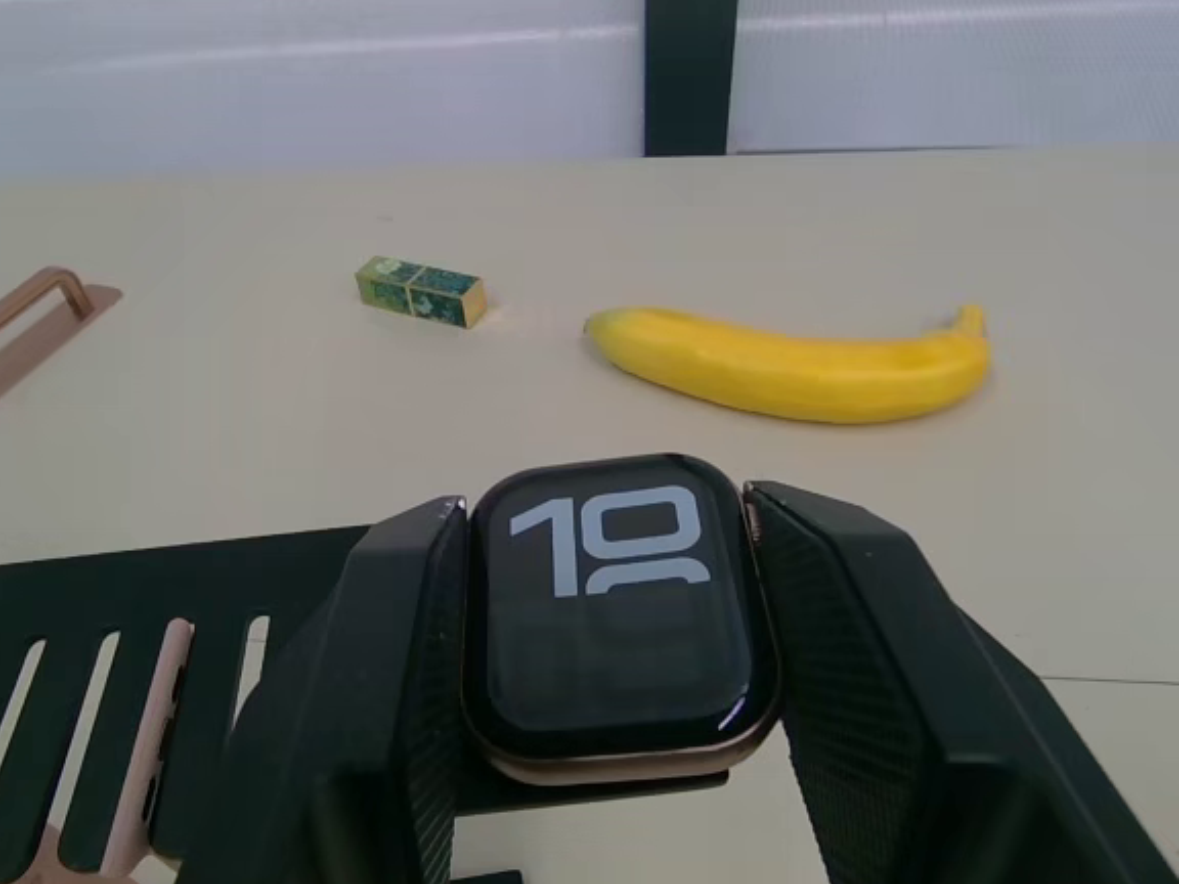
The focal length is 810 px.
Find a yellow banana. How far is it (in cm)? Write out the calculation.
Location: (789, 363)
Opposite edges: (617, 367), (989, 364)
Size in the image = sqrt((989 - 617)**2 + (367 - 364)**2) = 372 px
Real size ~ 16.1 cm
Depth = focal length * real size / size in the image = 810 * 16.1 / 372 = 35.1 cm
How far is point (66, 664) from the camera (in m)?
0.10
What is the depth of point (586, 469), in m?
0.10
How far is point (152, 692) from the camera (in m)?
0.10
